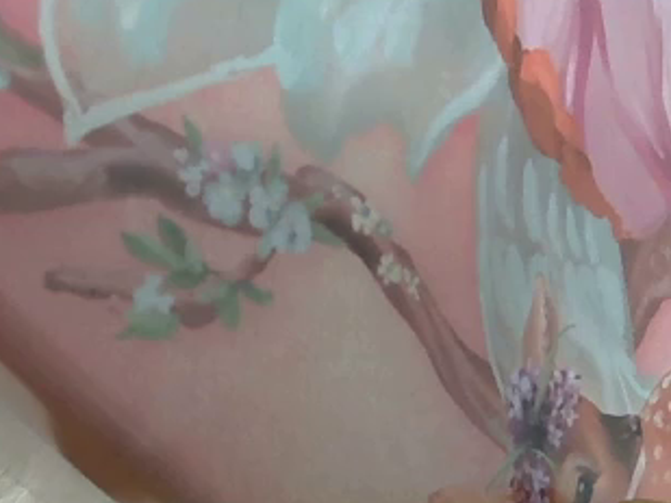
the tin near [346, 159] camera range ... 6.8 cm
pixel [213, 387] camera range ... 6.1 cm
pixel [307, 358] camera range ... 6.6 cm
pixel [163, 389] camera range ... 5.8 cm
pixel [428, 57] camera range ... 7.5 cm
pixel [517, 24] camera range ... 8.4 cm
